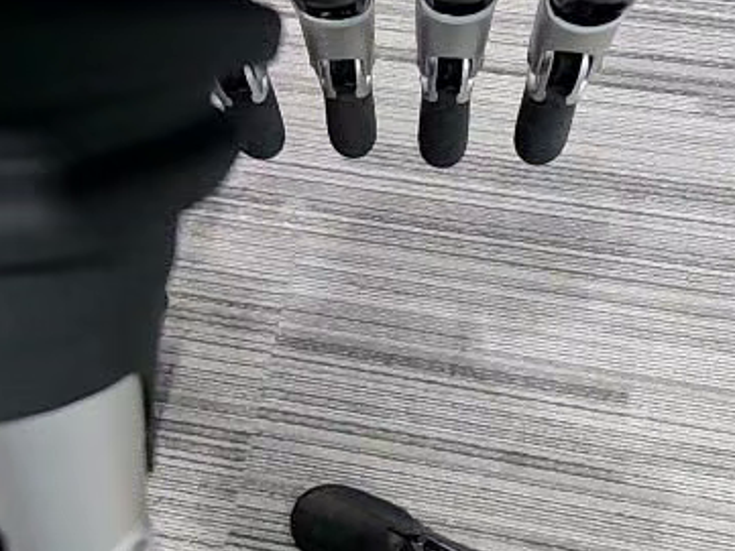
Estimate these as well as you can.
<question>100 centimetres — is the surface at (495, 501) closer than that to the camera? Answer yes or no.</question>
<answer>yes</answer>
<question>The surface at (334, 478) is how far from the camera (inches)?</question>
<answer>21.7 inches</answer>
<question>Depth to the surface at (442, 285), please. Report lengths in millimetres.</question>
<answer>596 millimetres</answer>
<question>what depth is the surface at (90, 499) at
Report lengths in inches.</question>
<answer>3.0 inches</answer>
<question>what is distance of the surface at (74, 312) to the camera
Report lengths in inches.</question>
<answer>2.5 inches</answer>
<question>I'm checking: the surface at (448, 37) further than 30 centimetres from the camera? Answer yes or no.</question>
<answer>no</answer>
